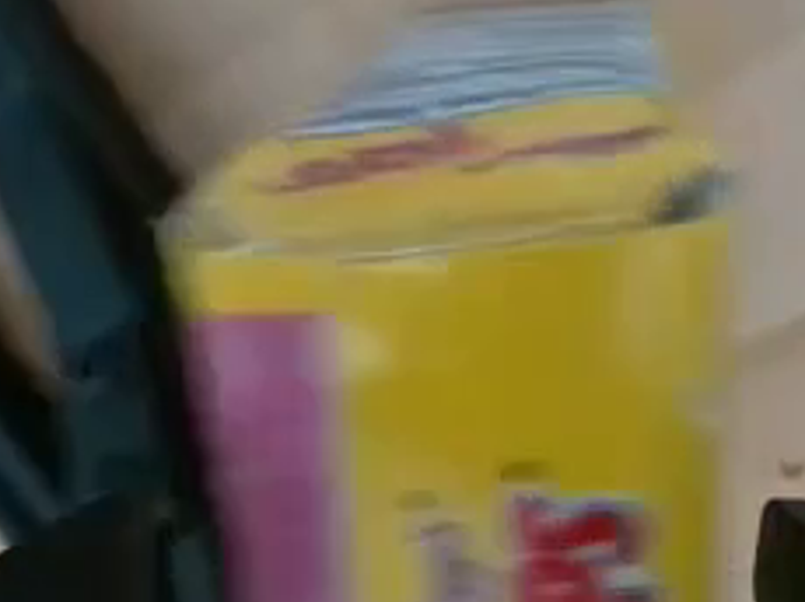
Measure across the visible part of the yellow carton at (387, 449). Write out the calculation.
Physical span ≈ 4.0 cm
Endpoints: (204, 449), (712, 449)
Apparent span = 712 − 204 = 508 px
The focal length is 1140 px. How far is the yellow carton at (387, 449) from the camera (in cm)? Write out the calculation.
Distance from the camera = focal length × physical span ÷ apparent span = 1140 × 4.0 ÷ 508 = 9.0 cm
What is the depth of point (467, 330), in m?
0.083
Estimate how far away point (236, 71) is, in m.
0.205
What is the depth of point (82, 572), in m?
0.087
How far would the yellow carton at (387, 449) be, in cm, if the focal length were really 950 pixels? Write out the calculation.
Distance from the camera = focal length × physical span ÷ apparent span = 950 × 4.0 ÷ 508 = 7.5 cm
